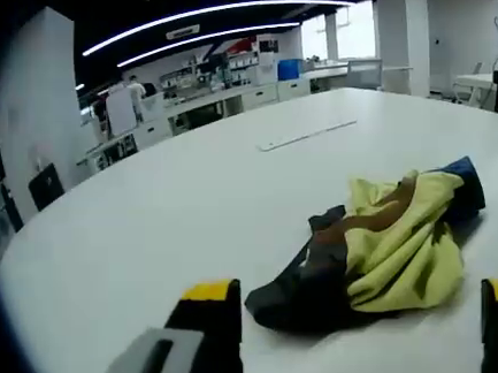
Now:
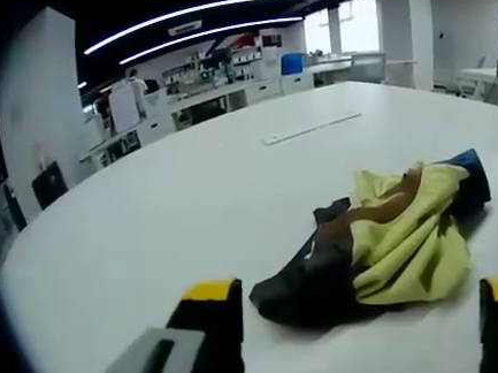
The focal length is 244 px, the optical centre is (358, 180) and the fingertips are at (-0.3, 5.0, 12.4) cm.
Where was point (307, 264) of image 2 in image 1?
[302, 271]
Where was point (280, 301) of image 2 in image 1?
[275, 308]
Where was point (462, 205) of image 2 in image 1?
[457, 212]
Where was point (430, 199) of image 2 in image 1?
[424, 207]
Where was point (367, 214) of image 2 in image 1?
[361, 223]
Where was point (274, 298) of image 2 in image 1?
[269, 305]
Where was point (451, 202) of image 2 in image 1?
[445, 210]
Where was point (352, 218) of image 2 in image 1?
[347, 226]
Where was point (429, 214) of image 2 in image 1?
[423, 222]
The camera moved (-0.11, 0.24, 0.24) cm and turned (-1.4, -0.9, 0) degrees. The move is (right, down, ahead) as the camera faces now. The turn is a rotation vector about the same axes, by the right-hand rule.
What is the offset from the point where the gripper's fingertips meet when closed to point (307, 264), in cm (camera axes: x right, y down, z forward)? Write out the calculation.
In image 1: (302, 271)
Lens distortion: small
Without the rotation = (302, 271) rotated by (1.4, 0.9, 0) degrees = (306, 264)
Parallax in x = 306 - 307 = -1 px, too small to triangulate
Depth by eye ≈ 18.2 cm
Right of the camera ≈ -4.0 cm
Down from the camera ≈ 6.6 cm
From the fingertips = (right, down, depth) - fingertips = (-4.0, 6.6, 18.2) - (-0.3, 5.0, 12.4) = (-3.7, 1.6, 5.8) cm
Between the fingers? no
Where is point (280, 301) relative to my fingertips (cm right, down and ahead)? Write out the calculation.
In image 1: (275, 308)
Lens distortion: too large to triangulate
Depth by eye ≈ 17.0 cm
Right of the camera ≈ -6.2 cm
Down from the camera ≈ 9.6 cm
From the fingertips = (right, down, depth) - fingertips = (-6.2, 9.6, 17.0) - (-0.3, 5.0, 12.4) = (-5.9, 4.6, 4.6) cm
Between the fingers? no
